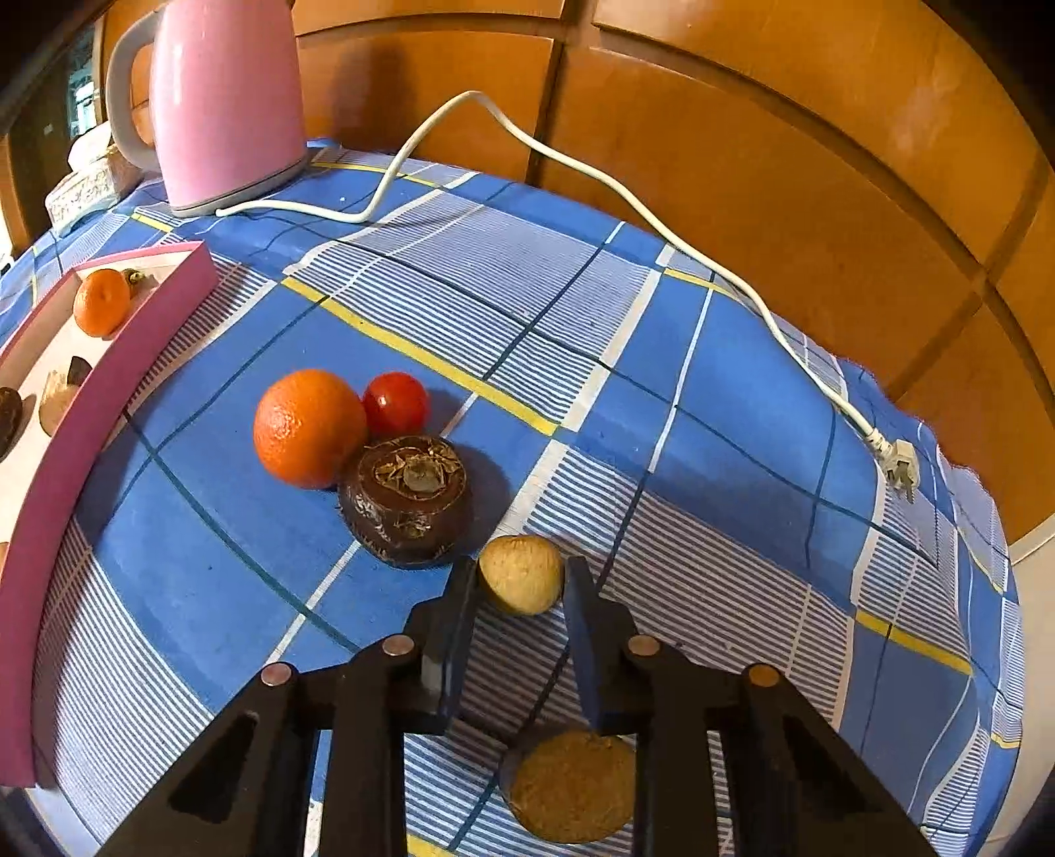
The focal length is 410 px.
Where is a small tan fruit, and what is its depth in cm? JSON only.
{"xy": [521, 569], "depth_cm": 11.4}
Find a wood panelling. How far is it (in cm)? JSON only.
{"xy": [749, 188], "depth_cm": 21.9}
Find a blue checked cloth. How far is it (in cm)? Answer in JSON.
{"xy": [624, 414], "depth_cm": 17.3}
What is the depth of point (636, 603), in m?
0.13
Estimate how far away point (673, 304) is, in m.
0.22
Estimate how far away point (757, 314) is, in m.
0.24
